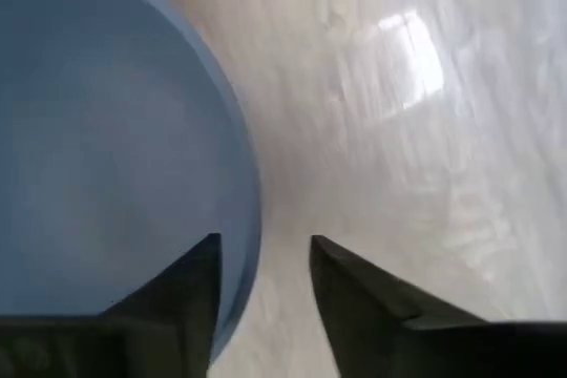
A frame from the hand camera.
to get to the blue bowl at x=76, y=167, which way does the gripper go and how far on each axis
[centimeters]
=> left: 8.8, up: 0.8 and forward: 6.3
